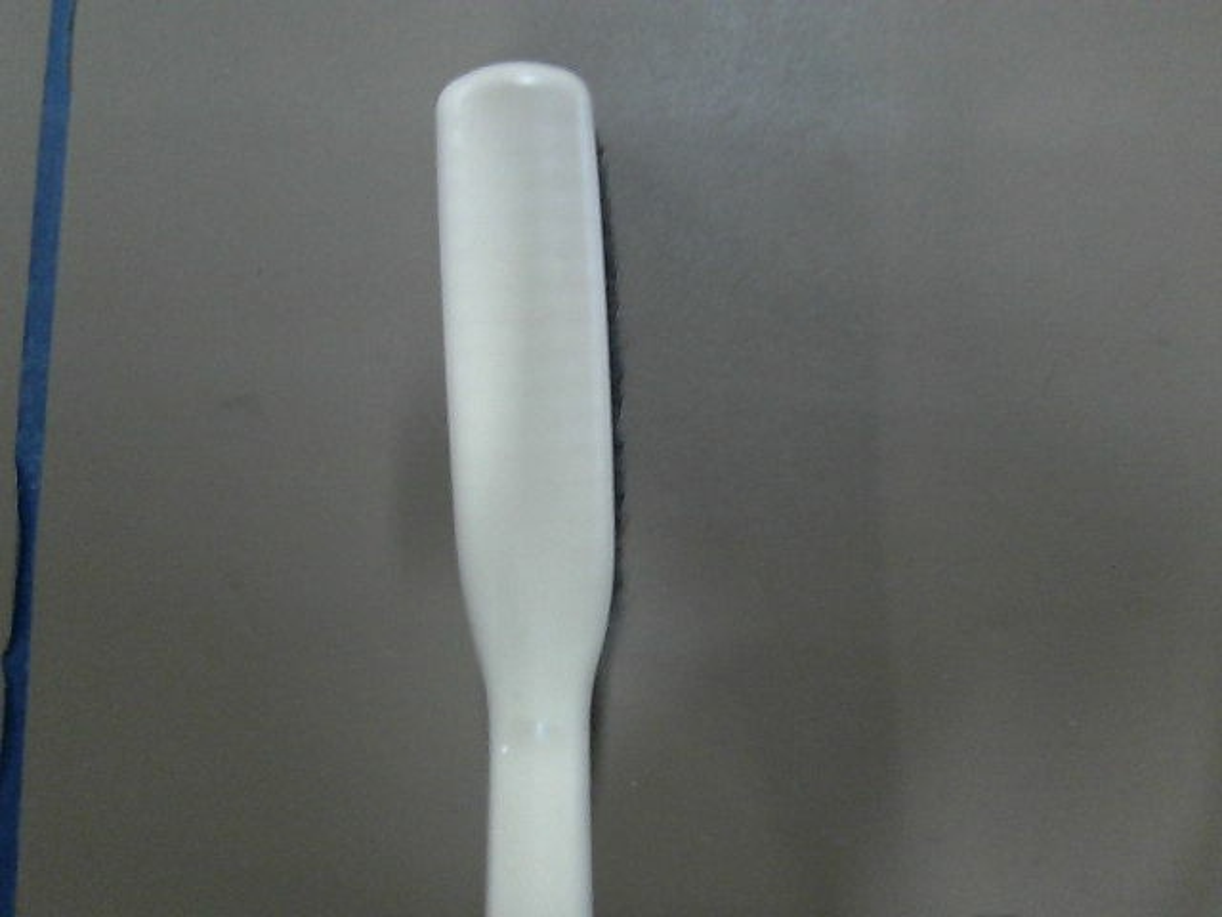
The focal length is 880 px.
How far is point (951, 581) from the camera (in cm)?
25.8
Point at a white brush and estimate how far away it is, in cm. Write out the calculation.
Location: (524, 287)
Endpoints: (455, 493), (611, 487)
Apparent size = √((611 − 455)² + (493 − 487)²) = 156 px
Physical size ≈ 4.4 cm
Distance = focal length × physical size / apparent size = 880 × 4.4 / 156 = 24.8 cm
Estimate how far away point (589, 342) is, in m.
0.244
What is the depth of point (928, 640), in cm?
25.8
